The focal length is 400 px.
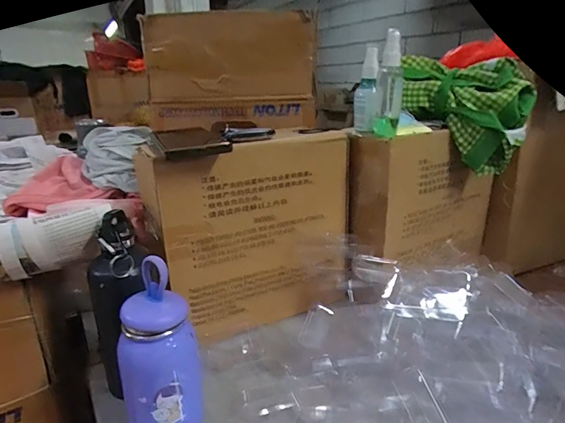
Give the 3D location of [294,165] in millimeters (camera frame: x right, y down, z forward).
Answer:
(16, -64, 548)

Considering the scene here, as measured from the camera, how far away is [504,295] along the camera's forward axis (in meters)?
0.464

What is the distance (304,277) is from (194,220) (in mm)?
203

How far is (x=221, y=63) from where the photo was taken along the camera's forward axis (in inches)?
30.67

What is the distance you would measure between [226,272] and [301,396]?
0.629 feet

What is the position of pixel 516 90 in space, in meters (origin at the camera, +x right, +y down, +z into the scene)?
(0.327, -0.170, 0.555)

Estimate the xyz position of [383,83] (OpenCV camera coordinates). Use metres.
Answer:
(0.142, -0.180, 0.554)

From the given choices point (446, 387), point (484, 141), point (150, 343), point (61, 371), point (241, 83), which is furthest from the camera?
point (241, 83)

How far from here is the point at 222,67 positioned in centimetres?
78.3

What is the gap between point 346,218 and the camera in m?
0.613

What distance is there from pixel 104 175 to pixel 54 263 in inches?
8.15

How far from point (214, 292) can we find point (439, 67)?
501 mm

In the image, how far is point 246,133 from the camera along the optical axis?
553 millimetres

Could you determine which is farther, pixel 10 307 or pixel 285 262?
pixel 285 262

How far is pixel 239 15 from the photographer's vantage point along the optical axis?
725 millimetres

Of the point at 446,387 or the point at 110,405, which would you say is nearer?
the point at 446,387

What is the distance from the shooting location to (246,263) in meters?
0.563

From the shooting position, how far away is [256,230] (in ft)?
1.822

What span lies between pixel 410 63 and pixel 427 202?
230 millimetres

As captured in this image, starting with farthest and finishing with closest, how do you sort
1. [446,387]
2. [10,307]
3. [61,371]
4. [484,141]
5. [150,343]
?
[484,141], [61,371], [10,307], [446,387], [150,343]

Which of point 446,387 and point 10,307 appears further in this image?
point 10,307

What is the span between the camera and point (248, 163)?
0.514 m

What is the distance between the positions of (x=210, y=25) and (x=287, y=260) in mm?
450
